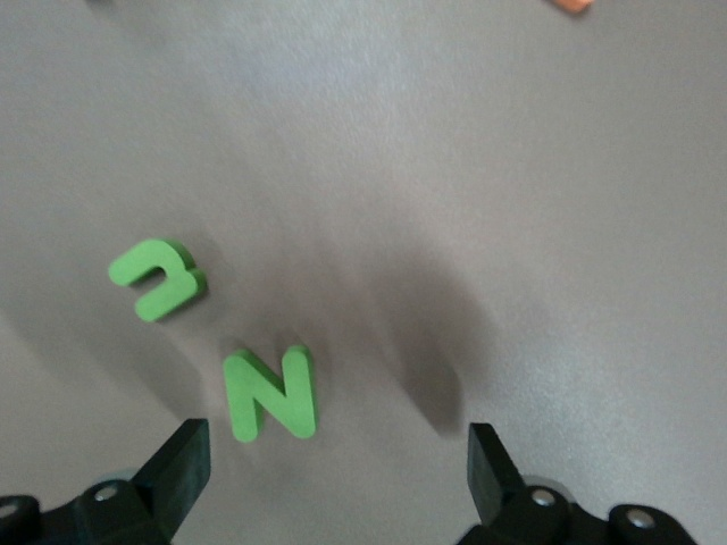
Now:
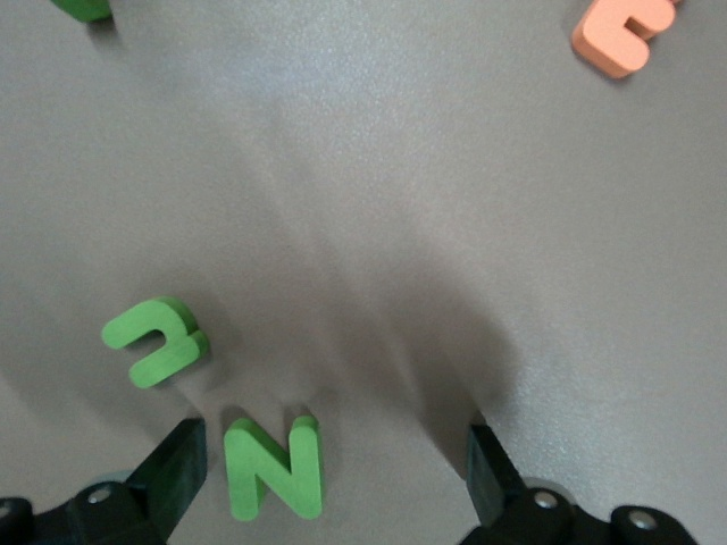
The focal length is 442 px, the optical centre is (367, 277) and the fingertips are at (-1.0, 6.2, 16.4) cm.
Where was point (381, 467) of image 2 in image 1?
[368, 402]
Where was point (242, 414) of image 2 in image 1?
[239, 345]
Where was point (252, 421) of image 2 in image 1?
[249, 351]
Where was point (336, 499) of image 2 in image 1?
[329, 421]
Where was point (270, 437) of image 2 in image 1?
[266, 365]
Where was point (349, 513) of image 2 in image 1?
[342, 436]
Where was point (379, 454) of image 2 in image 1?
[366, 393]
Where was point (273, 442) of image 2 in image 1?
[268, 369]
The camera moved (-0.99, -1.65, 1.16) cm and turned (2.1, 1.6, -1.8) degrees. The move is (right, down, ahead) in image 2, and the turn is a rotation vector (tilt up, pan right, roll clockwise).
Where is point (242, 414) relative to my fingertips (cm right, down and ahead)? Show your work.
Match in image 1: (239, 345)
Lens distortion: small
Corrected for the turn = (239, 345) rotated by (-2.1, -1.6, 1.8) degrees = (222, 358)
Disparity in y = 358 - 414 = -56 px
Pixels from centre = 358 - 277 = 81 px
Depth = (focal length · move down - pixels from centre · move ahead) / disparity = (442 · (-1.65) - 81 · 1.16) / (-56) = (-729.3 - 93.96) / (-56) = -823.26 / (-56) = 14.7 cm
Right of the camera = (x - centre x) · depth / focal length = (242 - 367) · 14.7 / 442 = -4.2 cm
Down from the camera = (y - centre y) · depth / focal length = (414 - 277) · 14.7 / 442 = 4.6 cm
Offset = (right, down, depth) - fingertips = (-4.2, 4.6, 14.7) - (-1.0, 6.2, 16.4) = (-3.2, -1.6, -1.7) cm
If I closed now, would that point be between the fingertips? no
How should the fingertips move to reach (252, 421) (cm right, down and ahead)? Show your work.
Match in image 1: (249, 351)
Lens distortion: small
Corrected for the turn = (249, 351) rotated by (-2.1, -1.6, 1.8) degrees = (232, 364)
Disparity in y = 364 - 421 = -57 px
Pixels from centre = 364 - 277 = 87 px
Depth = (focal length · move down - pixels from centre · move ahead) / disparity = (442 · (-1.65) - 87 · 1.16) / (-57) = (-729.3 - 100.92) / (-57) = -830.22 / (-57) = 14.6 cm
Right of the camera = (x - centre x) · depth / focal length = (252 - 367) · 14.6 / 442 = -3.8 cm
Down from the camera = (y - centre y) · depth / focal length = (421 - 277) · 14.6 / 442 = 4.8 cm
Offset = (right, down, depth) - fingertips = (-3.8, 4.8, 14.6) - (-1.0, 6.2, 16.4) = (-2.8, -1.4, -1.8) cm
If I closed now, would that point be between the fingertips? maybe
